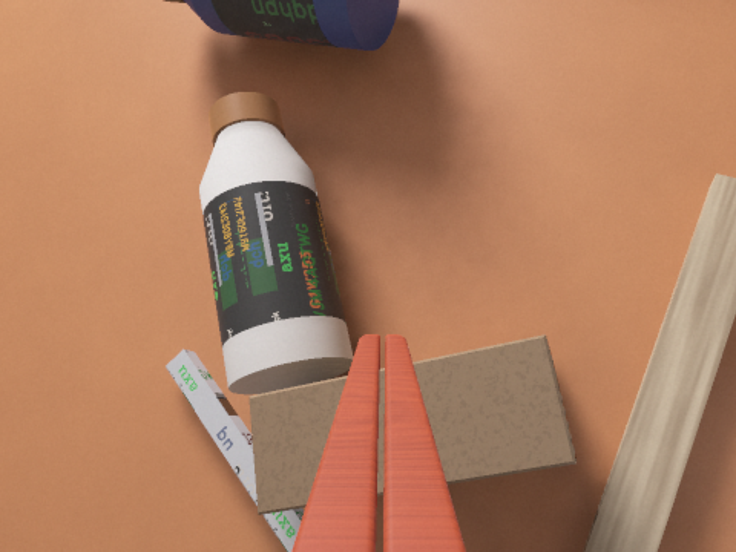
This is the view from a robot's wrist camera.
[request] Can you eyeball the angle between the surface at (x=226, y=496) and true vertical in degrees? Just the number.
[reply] 90
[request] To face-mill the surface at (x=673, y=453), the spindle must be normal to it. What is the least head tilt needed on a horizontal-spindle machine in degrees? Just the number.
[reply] 90
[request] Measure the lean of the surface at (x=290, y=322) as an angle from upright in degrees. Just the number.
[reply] 60
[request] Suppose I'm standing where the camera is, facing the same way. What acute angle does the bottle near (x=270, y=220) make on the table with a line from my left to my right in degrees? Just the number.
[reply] 77
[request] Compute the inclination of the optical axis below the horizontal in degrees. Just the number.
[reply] 66
